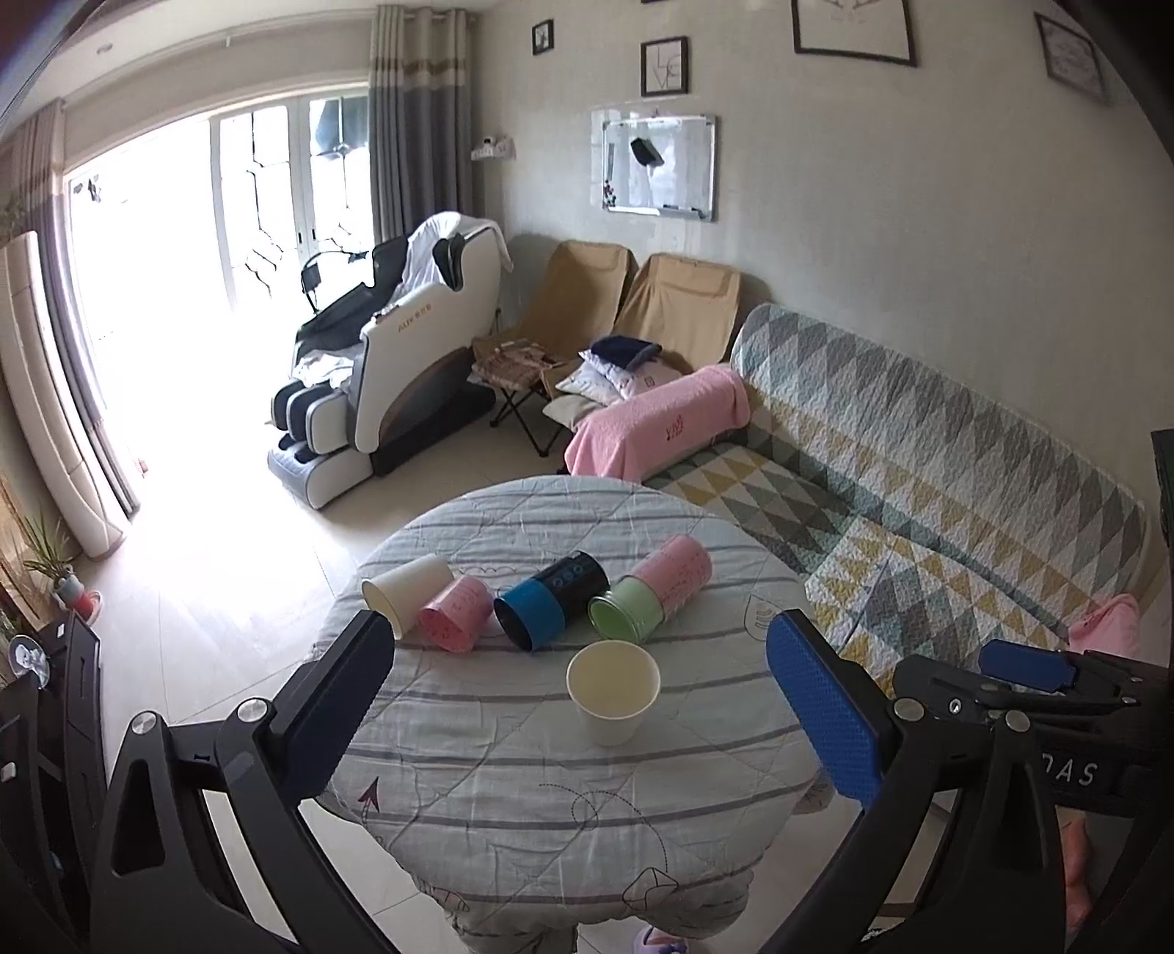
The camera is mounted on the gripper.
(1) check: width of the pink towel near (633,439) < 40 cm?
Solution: yes
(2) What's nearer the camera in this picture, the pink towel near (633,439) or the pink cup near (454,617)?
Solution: The pink cup is closest.
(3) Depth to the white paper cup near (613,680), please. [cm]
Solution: It's about 34.7 cm away.
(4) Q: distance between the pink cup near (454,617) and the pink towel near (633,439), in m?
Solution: Roughly 0.802 m in a straight line.
